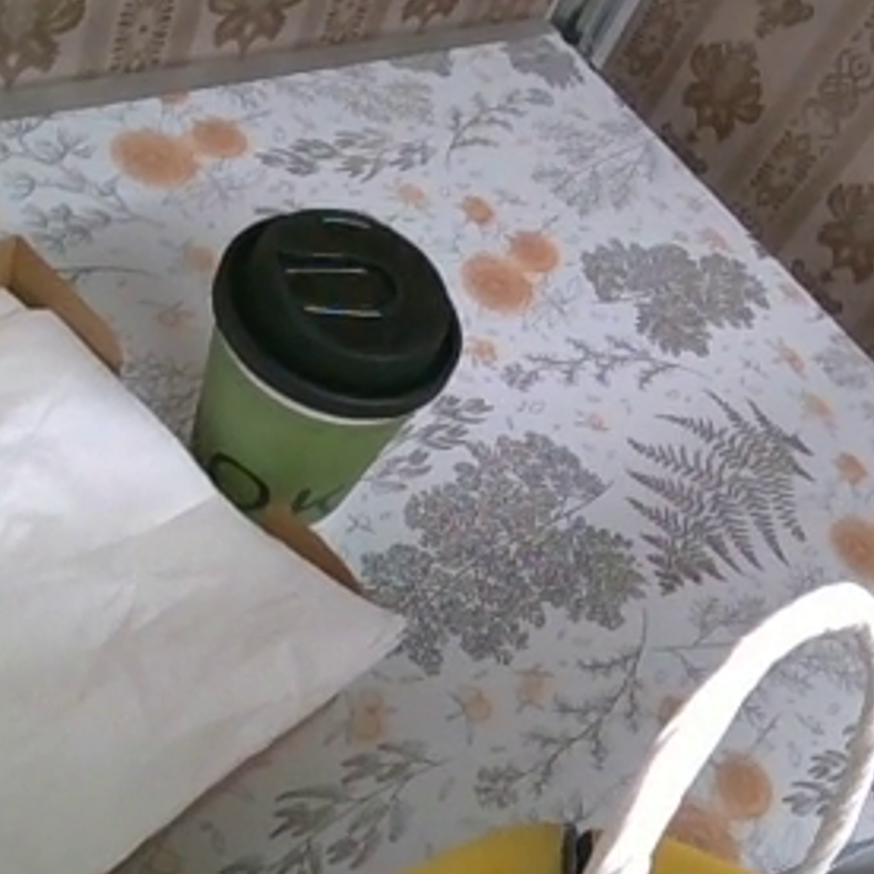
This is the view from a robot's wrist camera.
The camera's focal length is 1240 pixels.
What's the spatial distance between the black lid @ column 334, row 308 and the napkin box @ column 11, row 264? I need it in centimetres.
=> 14.3 centimetres
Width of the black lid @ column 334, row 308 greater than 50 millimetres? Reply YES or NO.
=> YES
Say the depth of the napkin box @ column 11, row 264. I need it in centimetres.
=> 46.7 centimetres
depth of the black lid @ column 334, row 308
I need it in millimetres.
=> 417 millimetres
